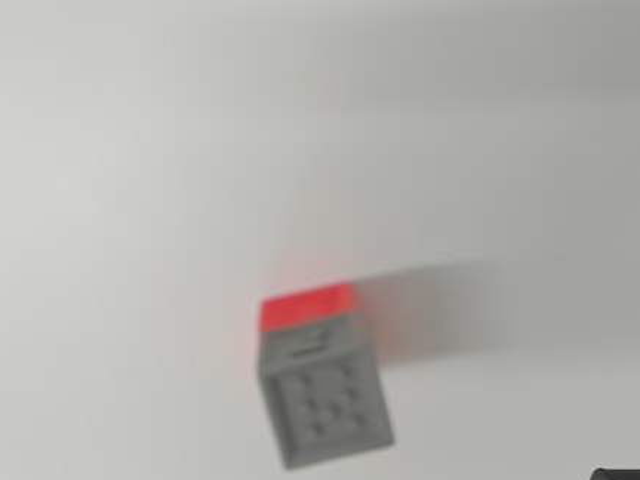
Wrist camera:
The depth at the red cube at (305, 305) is 0.417 metres.
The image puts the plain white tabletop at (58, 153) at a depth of 0.421 metres.
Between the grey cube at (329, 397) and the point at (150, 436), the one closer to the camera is the grey cube at (329, 397).
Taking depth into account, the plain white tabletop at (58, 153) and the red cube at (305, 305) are 0.162 metres apart.
